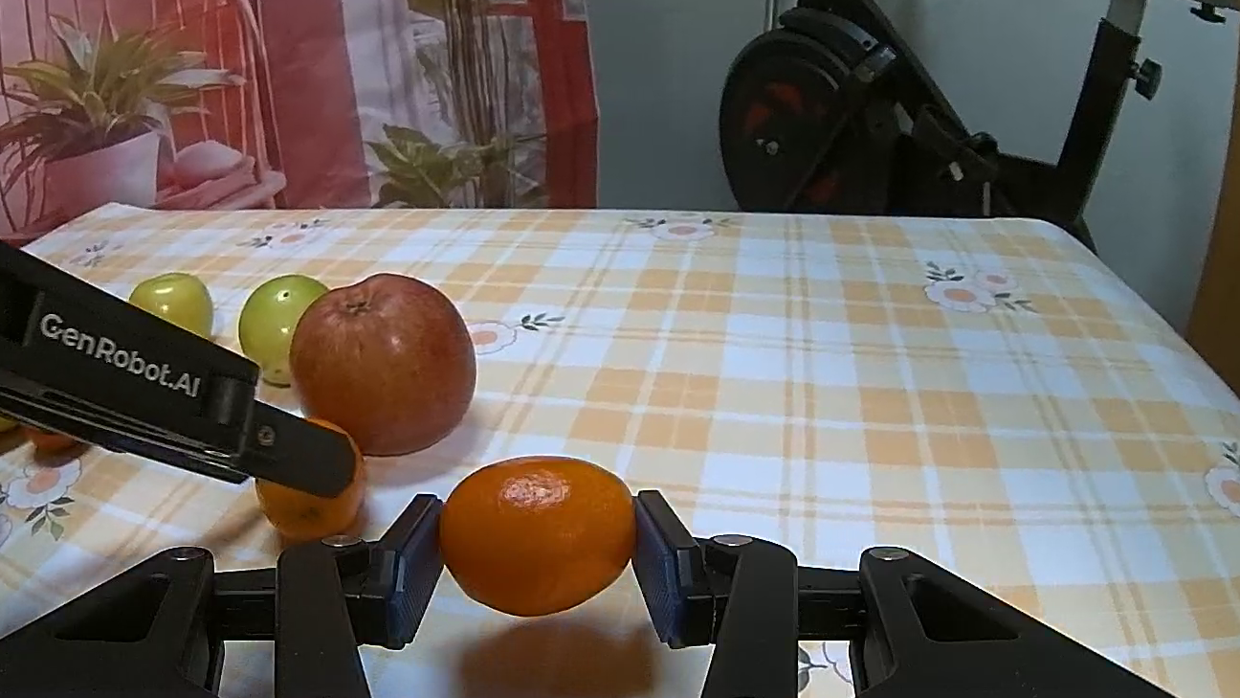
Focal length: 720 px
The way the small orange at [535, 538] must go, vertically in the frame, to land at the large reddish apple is up.
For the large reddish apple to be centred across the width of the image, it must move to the right.
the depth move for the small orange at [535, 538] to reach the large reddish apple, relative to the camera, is farther
